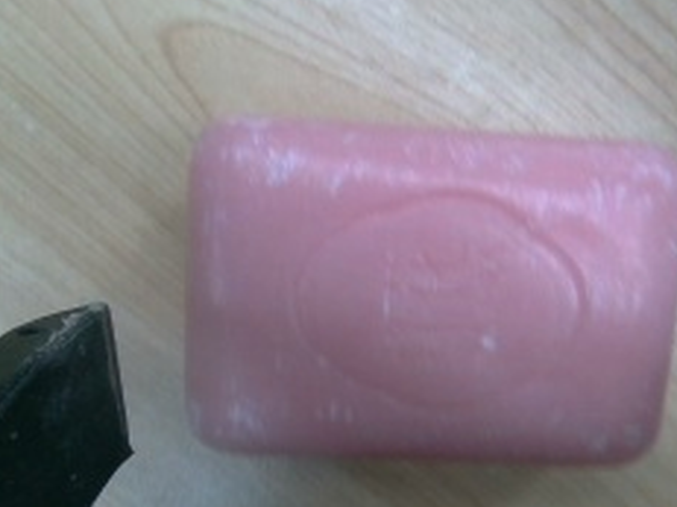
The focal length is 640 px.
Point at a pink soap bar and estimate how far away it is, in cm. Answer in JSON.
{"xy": [438, 268], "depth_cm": 9.3}
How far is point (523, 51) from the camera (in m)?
0.120
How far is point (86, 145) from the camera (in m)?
0.119
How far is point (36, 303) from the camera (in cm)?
12.2
